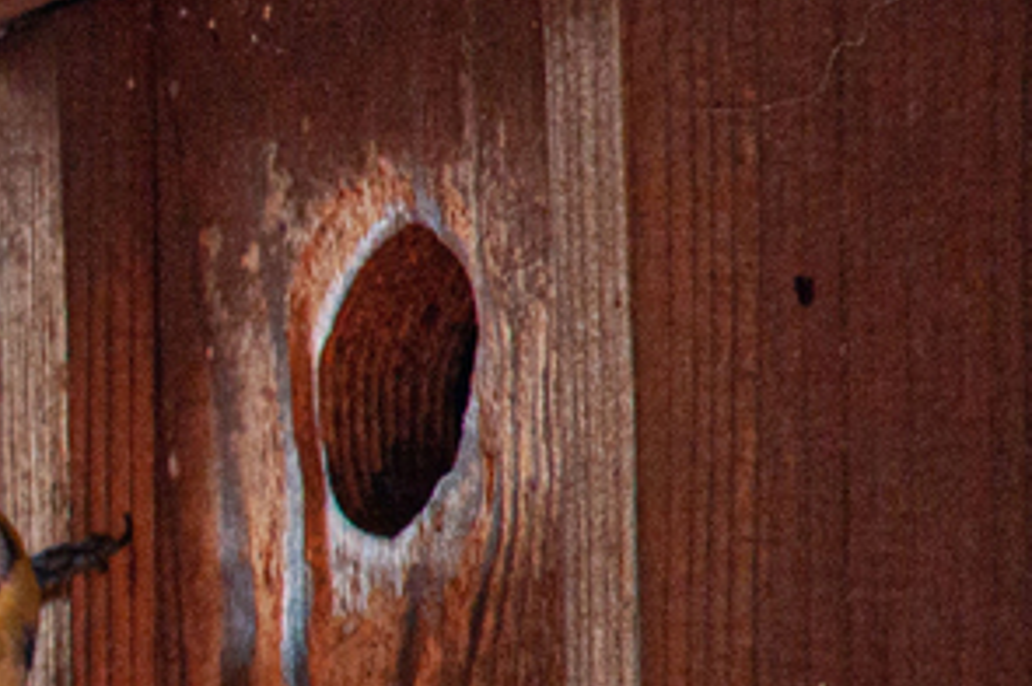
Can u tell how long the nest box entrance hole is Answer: About 3.2 cm
